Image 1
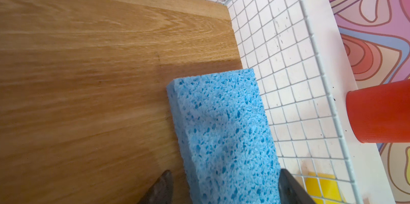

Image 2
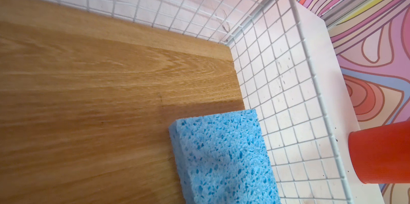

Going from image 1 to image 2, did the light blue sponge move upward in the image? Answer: no
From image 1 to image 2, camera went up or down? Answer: up
